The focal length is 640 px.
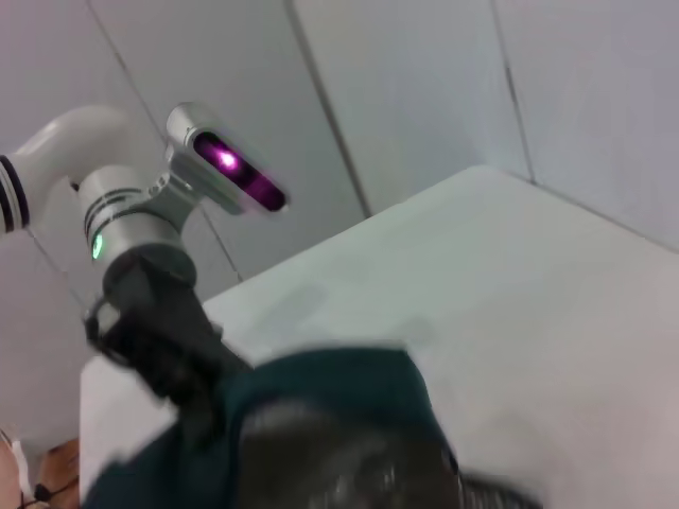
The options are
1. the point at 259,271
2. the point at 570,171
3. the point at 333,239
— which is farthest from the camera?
the point at 259,271

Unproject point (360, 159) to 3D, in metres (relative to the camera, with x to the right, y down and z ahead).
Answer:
(0.032, -0.226, 1.477)

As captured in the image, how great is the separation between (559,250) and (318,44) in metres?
0.849

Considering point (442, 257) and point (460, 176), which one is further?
point (460, 176)

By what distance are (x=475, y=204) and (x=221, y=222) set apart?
93.4cm

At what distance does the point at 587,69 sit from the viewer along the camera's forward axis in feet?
1.929

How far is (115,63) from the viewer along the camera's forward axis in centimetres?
137.7

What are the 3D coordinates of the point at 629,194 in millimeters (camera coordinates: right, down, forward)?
(275, -61, 629)

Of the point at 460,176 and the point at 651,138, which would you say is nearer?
the point at 651,138

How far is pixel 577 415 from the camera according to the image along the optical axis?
498 millimetres

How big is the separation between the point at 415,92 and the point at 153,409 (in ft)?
1.896

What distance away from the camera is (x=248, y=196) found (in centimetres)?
46.2

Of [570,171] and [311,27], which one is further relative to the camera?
[311,27]

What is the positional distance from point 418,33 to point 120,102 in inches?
32.41

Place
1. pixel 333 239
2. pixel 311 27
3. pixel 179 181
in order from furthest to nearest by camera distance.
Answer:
pixel 311 27 → pixel 333 239 → pixel 179 181

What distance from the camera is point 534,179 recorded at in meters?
0.787

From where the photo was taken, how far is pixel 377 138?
1261 mm

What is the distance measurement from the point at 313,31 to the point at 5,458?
1.558 metres

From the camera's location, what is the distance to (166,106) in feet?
4.755

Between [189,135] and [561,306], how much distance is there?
14.61 inches

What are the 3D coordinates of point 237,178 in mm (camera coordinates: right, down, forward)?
(-78, -56, 456)

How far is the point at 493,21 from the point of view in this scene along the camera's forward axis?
2.230 ft

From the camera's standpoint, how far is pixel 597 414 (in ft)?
1.618
